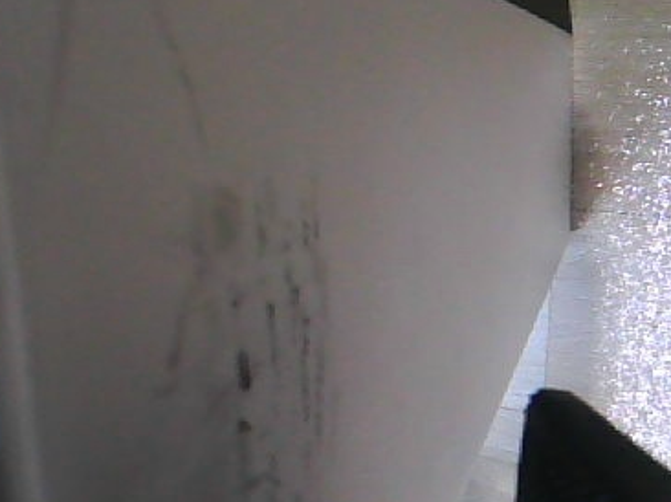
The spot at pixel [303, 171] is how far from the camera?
Approximately 0.12 m.

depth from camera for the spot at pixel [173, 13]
0.10 m, roughly.

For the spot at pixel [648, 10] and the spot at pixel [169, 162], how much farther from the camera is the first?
0.47 m farther.

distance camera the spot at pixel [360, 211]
The camera is 0.14 m from the spot at pixel [360, 211].

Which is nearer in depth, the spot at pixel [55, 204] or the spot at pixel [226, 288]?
Going with the spot at pixel [55, 204].

